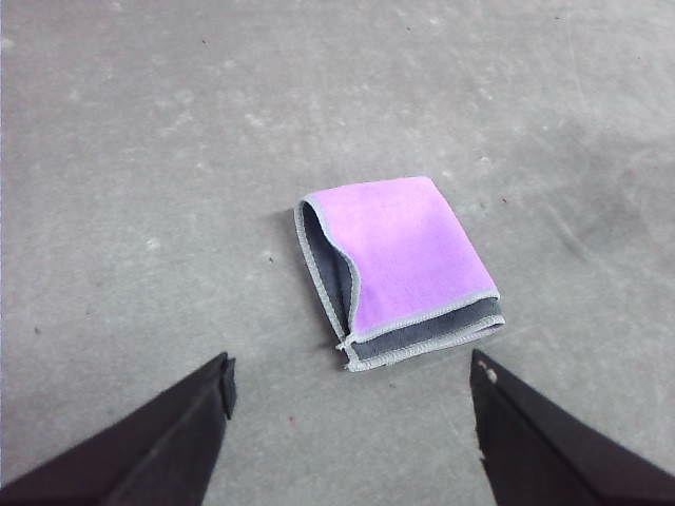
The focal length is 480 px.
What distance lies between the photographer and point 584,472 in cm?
7.6

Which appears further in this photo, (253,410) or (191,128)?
(191,128)

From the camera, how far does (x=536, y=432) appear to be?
0.09m

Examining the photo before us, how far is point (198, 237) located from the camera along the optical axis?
0.34 meters

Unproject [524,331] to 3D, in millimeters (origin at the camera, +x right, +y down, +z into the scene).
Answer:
(130, 60, 361)

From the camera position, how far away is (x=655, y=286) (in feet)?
1.35

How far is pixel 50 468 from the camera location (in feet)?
0.25

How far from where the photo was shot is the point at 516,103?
511mm

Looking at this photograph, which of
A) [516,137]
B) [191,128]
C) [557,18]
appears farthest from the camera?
[557,18]

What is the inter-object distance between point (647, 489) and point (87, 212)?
0.35 m

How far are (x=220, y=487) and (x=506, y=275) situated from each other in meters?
0.26

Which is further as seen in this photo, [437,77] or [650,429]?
[437,77]

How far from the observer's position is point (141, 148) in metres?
0.37

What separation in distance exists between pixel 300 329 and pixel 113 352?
114 mm

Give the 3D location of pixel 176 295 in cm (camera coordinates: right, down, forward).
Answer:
(-11.5, 2.9, 31.7)

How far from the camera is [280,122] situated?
1.381ft

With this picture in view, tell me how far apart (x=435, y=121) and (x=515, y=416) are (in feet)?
1.33
